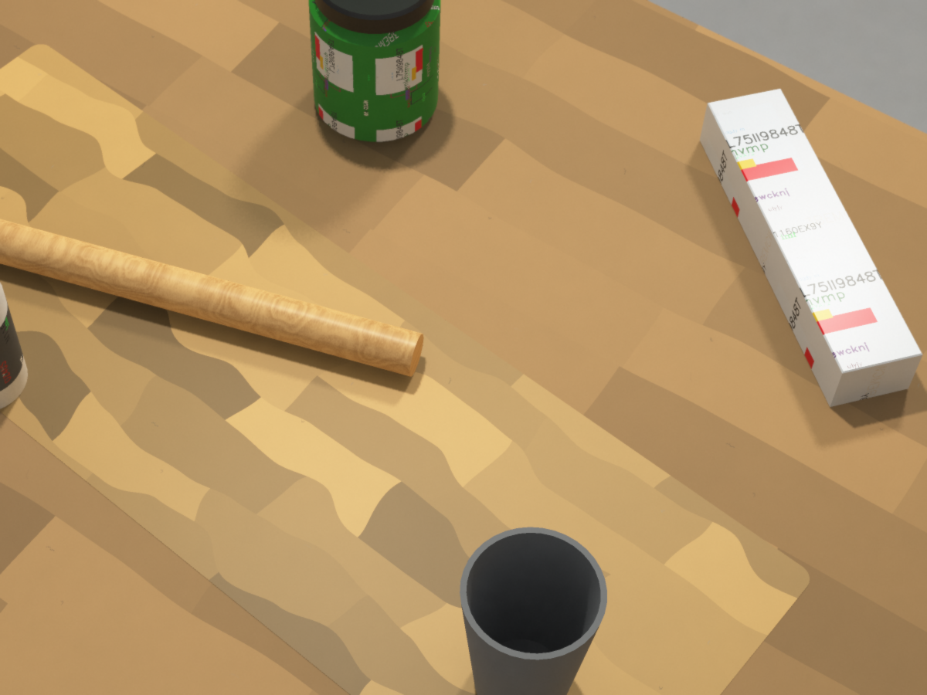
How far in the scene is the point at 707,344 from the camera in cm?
99.5

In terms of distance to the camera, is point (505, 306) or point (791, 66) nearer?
point (505, 306)

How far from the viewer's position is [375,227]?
40.81 inches

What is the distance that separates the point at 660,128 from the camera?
42.89 inches

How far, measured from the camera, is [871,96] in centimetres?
222.5

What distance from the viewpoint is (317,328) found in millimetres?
963

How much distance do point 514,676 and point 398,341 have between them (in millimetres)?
229

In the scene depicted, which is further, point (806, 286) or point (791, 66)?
point (791, 66)

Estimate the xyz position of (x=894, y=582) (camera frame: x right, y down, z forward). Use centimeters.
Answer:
(22.5, 12.3, 91.0)

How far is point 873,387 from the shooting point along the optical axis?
38.08 inches

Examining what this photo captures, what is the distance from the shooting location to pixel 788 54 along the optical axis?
2.26 meters

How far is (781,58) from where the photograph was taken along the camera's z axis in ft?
7.41

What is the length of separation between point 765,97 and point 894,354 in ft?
0.65

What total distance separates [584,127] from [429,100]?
9.9 cm

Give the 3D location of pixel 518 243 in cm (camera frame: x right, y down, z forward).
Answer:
(3.3, -6.2, 103.3)

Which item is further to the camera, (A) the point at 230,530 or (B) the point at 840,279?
(B) the point at 840,279

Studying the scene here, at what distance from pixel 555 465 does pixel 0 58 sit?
17.83 inches
